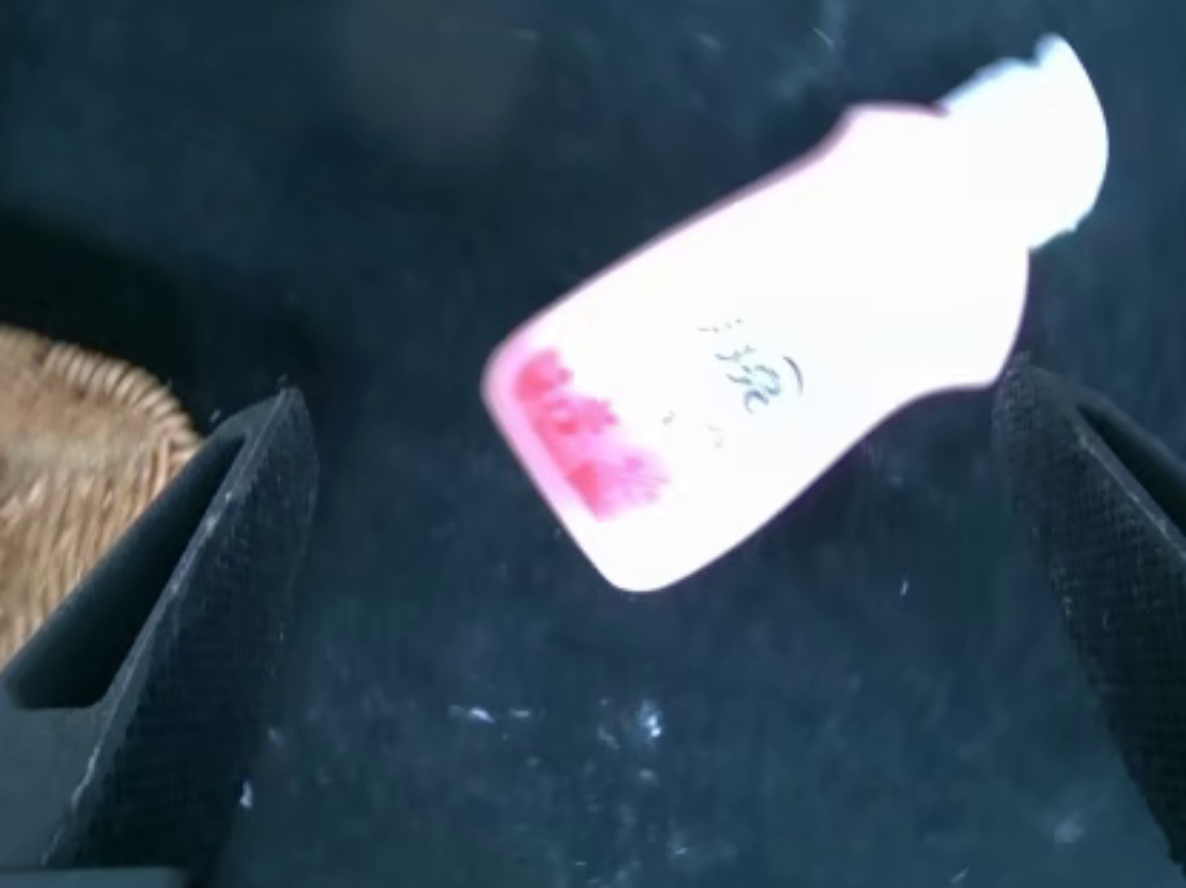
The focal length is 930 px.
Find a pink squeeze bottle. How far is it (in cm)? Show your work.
Location: (690, 386)
Edge pixels: (540, 492), (1104, 127)
Span in pixels = √((1104 − 540)² + (492 − 127)²) = 672 px
True span ≈ 11.8 cm
Distance from the camera = focal length × true span ÷ span in pixels = 930 × 11.8 ÷ 672 = 16.3 cm
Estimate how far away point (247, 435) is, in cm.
10.5
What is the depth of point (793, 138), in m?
0.182
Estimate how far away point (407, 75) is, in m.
0.187
